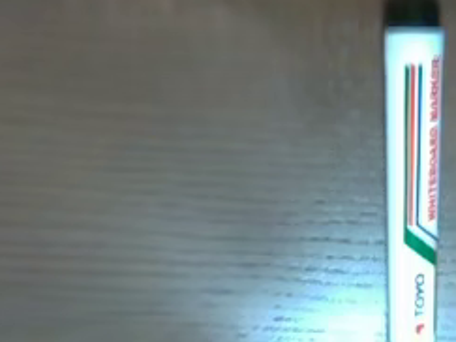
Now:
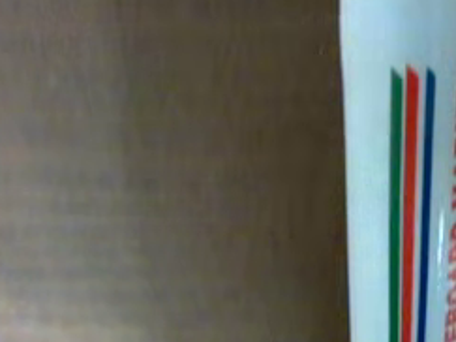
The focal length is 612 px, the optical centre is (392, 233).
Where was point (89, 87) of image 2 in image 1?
[301, 86]
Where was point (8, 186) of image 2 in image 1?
[252, 130]
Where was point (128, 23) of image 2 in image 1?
[324, 60]
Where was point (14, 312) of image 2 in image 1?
[239, 194]
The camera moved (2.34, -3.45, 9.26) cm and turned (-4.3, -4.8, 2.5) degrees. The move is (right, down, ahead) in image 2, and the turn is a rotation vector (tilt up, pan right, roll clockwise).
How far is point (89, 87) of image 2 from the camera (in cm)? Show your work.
In image 1: (301, 86)
Lens distortion: small
With the camera's turn undone = (301, 86) rotated by (4.3, 4.8, -2.5) degrees = (344, 41)
Parallax in x = 344 - 89 = 255 px
Pixels from centre = 344 - 392 = -48 px
Depth = (focal length · move right - pixels from centre · move ahead) / parallax = (612 · 2.34 - (-48) · 9.26) / 255 = (1432.08 - (-444.48)) / 255 = 1876.56 / 255 = 7.4 cm
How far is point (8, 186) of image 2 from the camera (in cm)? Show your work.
In image 1: (252, 130)
Lens distortion: too large to triangulate
Depth ≈ 7.9 cm
